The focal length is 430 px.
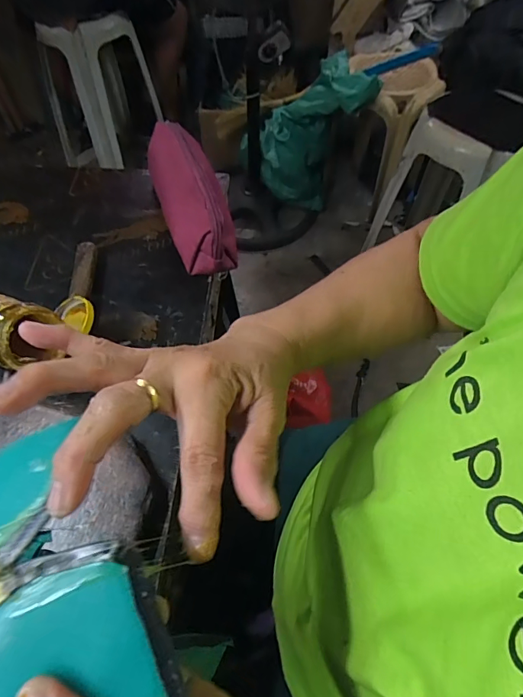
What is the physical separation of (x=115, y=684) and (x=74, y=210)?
1.740 feet

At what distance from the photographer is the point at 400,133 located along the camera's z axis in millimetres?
1309

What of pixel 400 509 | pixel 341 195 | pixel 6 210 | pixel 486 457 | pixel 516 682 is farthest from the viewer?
pixel 341 195

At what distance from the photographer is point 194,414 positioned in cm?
20.6

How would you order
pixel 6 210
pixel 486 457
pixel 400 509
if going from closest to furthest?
pixel 486 457
pixel 400 509
pixel 6 210

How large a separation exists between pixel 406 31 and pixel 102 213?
141.2cm

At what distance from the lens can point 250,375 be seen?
229 millimetres

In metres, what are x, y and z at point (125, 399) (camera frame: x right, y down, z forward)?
(-0.060, 0.023, 0.188)

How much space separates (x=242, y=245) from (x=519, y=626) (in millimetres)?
1477

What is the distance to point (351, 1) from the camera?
1420 millimetres

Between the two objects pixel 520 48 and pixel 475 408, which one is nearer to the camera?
pixel 475 408

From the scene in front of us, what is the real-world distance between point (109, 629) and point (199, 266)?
37.1cm

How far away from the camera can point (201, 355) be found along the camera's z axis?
223 mm

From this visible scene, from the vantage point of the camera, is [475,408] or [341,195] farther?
[341,195]

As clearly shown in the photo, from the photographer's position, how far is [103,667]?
0.169m

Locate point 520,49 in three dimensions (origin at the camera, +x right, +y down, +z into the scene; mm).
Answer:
(684, -789, 1194)

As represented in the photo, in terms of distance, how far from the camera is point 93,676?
168 mm

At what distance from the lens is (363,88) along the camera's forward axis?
1.182 m

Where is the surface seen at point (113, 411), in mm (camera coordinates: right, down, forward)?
(-63, 27, 183)

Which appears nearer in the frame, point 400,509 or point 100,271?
point 400,509

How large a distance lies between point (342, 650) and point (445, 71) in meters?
1.504

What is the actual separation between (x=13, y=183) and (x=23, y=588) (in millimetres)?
575

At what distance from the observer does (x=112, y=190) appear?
1.907 ft
